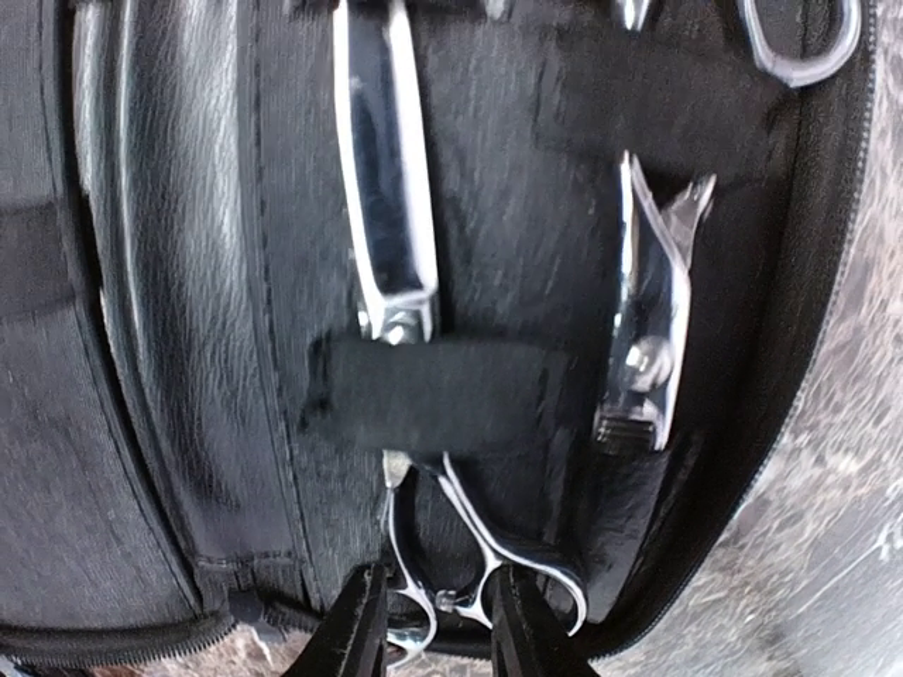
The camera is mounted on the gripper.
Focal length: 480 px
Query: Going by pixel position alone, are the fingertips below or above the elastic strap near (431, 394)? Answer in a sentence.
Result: In the picture, the fingertips are below the elastic strap near (431, 394).
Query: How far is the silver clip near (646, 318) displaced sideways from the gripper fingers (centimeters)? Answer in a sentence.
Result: The left/right displacement of the silver clip near (646, 318) relative to the tool tip is 3.1 cm to the right.
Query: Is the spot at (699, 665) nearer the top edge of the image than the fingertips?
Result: No.
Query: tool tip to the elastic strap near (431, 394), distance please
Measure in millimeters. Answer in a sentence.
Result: Right now, the elastic strap near (431, 394) is 49 mm from the gripper tips.
